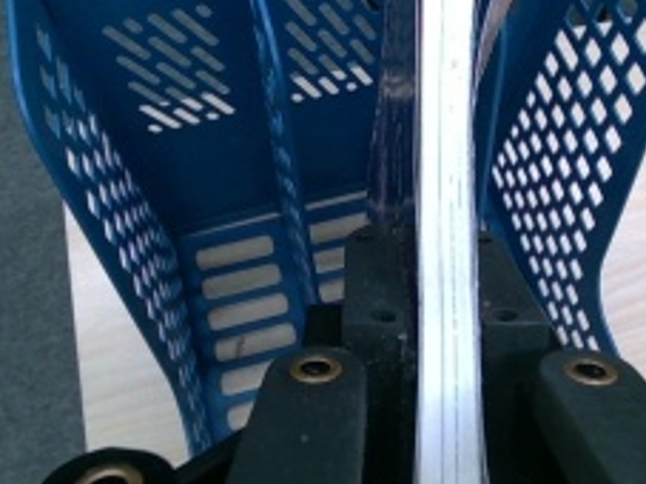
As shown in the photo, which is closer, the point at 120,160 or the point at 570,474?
the point at 570,474

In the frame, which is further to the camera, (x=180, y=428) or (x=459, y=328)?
(x=180, y=428)

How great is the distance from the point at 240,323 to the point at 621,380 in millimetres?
400

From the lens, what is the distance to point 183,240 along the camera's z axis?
480 mm

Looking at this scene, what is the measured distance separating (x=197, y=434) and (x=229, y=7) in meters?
0.234

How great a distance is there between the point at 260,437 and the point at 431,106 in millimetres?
47

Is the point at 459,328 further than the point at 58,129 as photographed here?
No

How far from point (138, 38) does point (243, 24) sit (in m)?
0.049

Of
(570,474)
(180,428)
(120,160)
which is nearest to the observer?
(570,474)

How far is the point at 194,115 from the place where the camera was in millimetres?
355

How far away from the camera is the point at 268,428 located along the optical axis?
0.065 meters

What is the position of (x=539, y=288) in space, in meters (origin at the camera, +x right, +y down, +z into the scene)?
(0.158, 0.034, 0.440)

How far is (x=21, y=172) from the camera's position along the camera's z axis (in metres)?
1.227

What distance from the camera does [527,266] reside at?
449 mm

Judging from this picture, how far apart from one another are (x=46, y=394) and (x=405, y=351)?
1.110m

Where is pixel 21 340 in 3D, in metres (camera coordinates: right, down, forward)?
(-0.517, 0.169, 1.096)

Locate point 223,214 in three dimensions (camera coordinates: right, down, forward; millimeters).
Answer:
(-75, -21, 477)

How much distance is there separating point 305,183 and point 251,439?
40.5cm

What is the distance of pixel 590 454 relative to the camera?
0.059 m

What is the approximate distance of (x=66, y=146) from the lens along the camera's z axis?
24.1 cm

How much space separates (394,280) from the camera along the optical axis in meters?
0.093

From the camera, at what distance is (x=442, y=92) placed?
3.25 inches

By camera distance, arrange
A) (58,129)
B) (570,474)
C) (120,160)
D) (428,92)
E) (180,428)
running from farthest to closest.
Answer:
(180,428)
(120,160)
(58,129)
(428,92)
(570,474)
